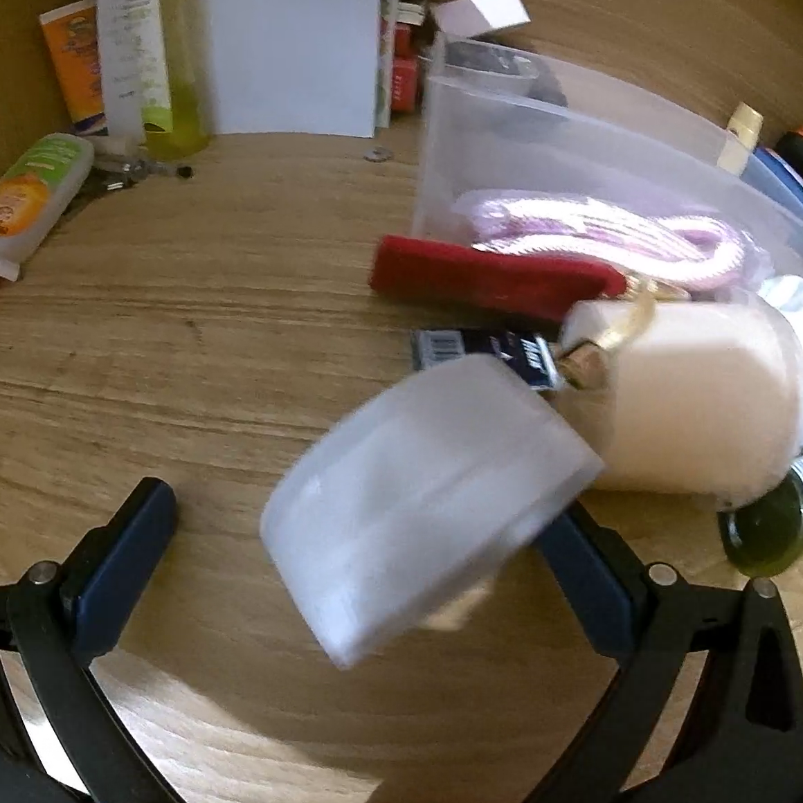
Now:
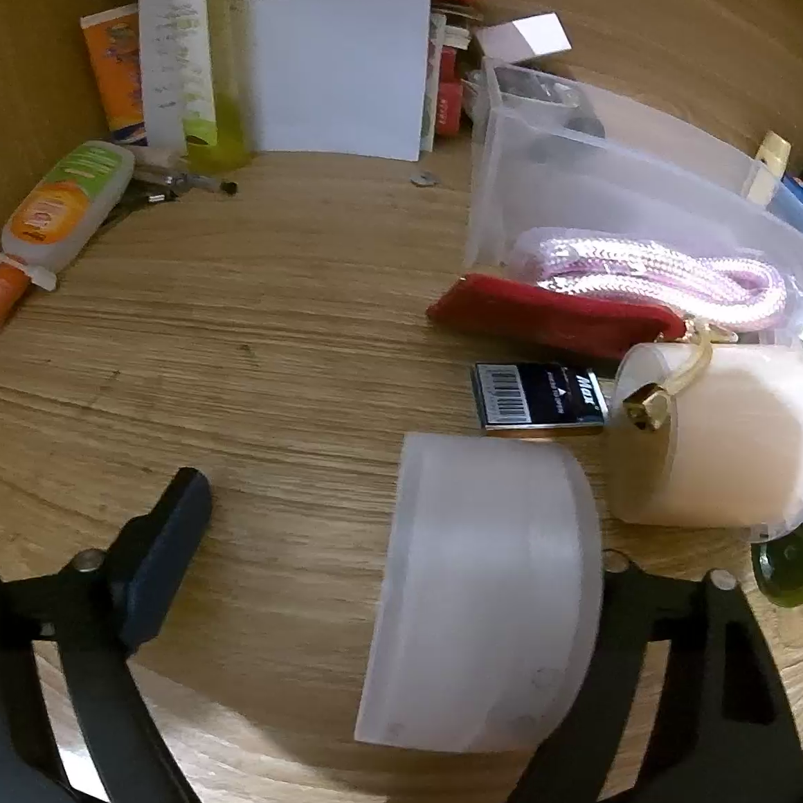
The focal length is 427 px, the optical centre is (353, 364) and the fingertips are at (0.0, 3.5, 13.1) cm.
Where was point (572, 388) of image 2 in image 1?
[516, 352]
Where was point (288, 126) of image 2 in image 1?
[243, 108]
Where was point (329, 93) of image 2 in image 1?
[282, 74]
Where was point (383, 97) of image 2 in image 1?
[335, 75]
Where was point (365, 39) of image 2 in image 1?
[315, 19]
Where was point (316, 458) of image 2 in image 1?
[258, 427]
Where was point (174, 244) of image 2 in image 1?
[131, 229]
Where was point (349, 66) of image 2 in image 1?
[300, 46]
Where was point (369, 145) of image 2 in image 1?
[324, 123]
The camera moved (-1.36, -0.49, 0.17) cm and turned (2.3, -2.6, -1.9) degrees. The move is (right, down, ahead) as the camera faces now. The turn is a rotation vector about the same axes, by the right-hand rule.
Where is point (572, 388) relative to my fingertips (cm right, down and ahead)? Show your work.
Match in image 1: (516, 352)
Lens distortion: too large to triangulate
Depth by eye ≈ 13.9 cm
Right of the camera ≈ 7.9 cm
Down from the camera ≈ 0.8 cm
From the fingertips = (right, down, depth) - fingertips = (7.9, 0.8, 13.9) - (0.0, 3.5, 13.1) = (7.9, -2.7, 0.8) cm
Would the fingertips close on that exact spot? no
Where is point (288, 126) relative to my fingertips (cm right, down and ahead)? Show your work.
Match in image 1: (243, 108)
Lens distortion: too large to triangulate
Depth by eye ≈ 27.1 cm
Right of the camera ≈ -4.7 cm
Down from the camera ≈ -17.2 cm
From the fingertips = (right, down, depth) - fingertips = (-4.7, -17.2, 27.1) - (0.0, 3.5, 13.1) = (-4.7, -20.7, 14.0) cm
Would the fingertips close on that exact spot? no
